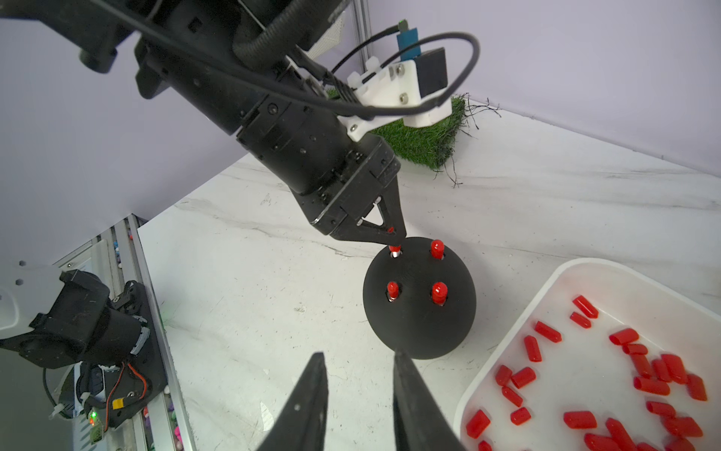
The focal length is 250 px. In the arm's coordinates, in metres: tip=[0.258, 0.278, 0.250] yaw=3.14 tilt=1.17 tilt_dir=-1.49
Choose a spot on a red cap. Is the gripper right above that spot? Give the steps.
Red cap: pixel (439, 293)
Spot straight below the gripper: (396, 420)
Offset right in the image ≈ 0.050 m
Offset up in the image ≈ 0.070 m
Image right, in the arm's axes = (cos(yaw), sin(yaw)) = (cos(3.14), sin(3.14)) = (-1.000, 0.002)
Image up, in the arm's axes = (-sin(yaw), cos(yaw)) = (-0.002, -1.000)
Move = offset right · image right + offset up · image up = 0.050 · (-1.000, 0.002) + 0.070 · (-0.002, -1.000) = (-0.050, -0.070) m
Goal = tip + move = (0.258, 0.278) + (-0.050, -0.070) = (0.208, 0.208) m
Distance to move = √((-0.050)² + (-0.070)²) = 0.086 m
Lined up (within 0.02 m)? 0.086 ≥ 0.02, so no
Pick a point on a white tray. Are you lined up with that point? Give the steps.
White tray: pixel (584, 371)
Spot straight below the gripper: (396, 420)
Offset right in the image ≈ 0.194 m
Offset up in the image ≈ 0.035 m
Image right, in the arm's axes = (cos(yaw), sin(yaw)) = (cos(3.14), sin(3.14)) = (-1.000, 0.002)
Image up, in the arm's axes = (-sin(yaw), cos(yaw)) = (-0.002, -1.000)
Move = offset right · image right + offset up · image up = 0.194 · (-1.000, 0.002) + 0.035 · (-0.002, -1.000) = (-0.194, -0.035) m
Goal = tip + move = (0.258, 0.278) + (-0.194, -0.035) = (0.064, 0.243) m
Distance to move = √((-0.194)² + (-0.035)²) = 0.197 m
Lined up (within 0.02 m)? 0.197 ≥ 0.02, so no
